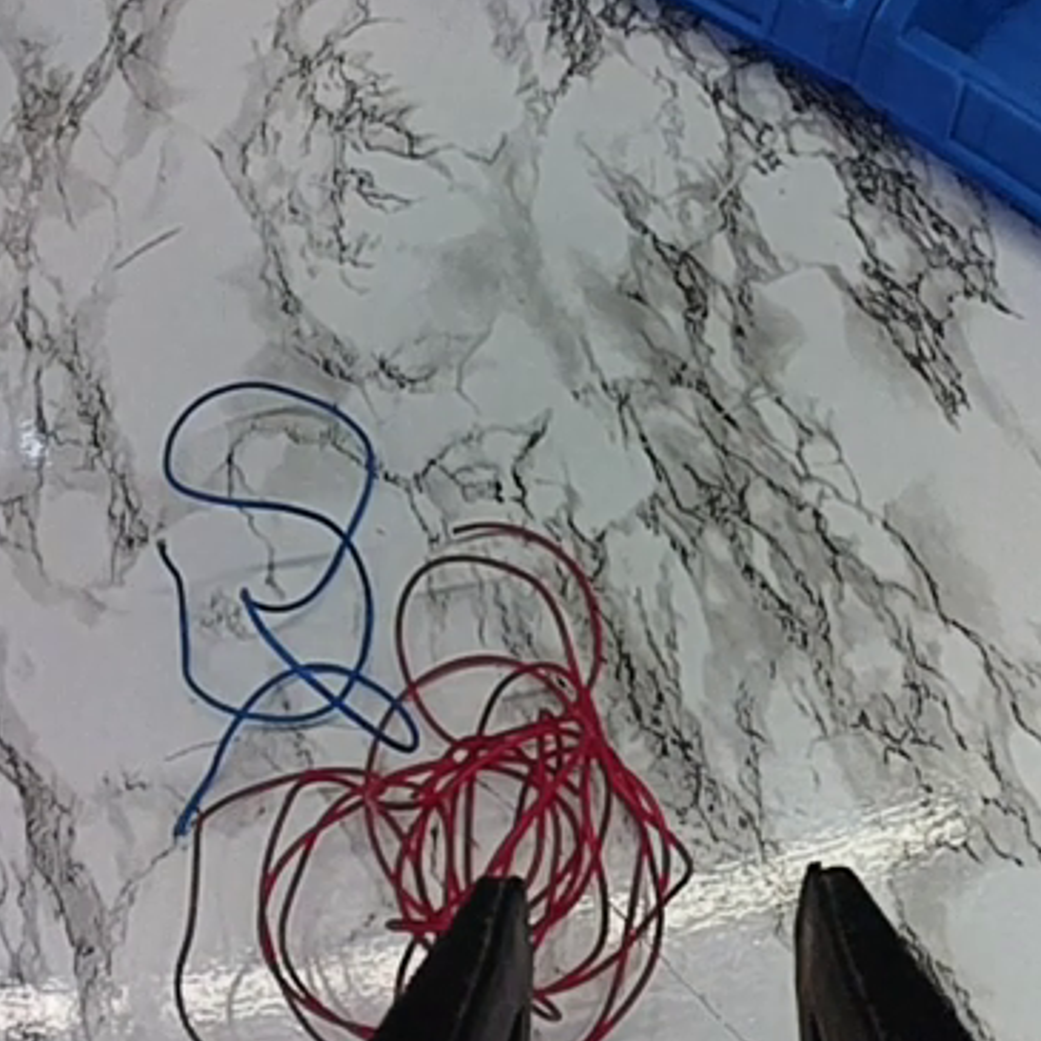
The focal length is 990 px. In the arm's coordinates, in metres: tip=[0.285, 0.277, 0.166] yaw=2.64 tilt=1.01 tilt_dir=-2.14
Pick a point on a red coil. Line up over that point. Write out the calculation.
Red coil: pixel (540, 757)
Where the gripper would land: (600, 946)
Offset right in the image ≈ -0.016 m
Offset up in the image ≈ 0.050 m
Image right, in the arm's axes = (cos(yaw), sin(yaw)) = (cos(2.64), sin(2.64)) = (-0.877, 0.481)
Image up, in the arm's axes = (-sin(yaw), cos(yaw)) = (-0.481, -0.877)
Move = offset right × image right + offset up × image up = -0.016 × (-0.877, 0.481) + 0.050 × (-0.481, -0.877) = (-0.010, -0.052) m
Target = tip + move = (0.285, 0.277) + (-0.010, -0.052) = (0.275, 0.225) m
Distance to move = √((-0.010)² + (-0.052)²) = 0.053 m
Lined up before moving (within 0.02 m)? 0.053 ≥ 0.02, so no
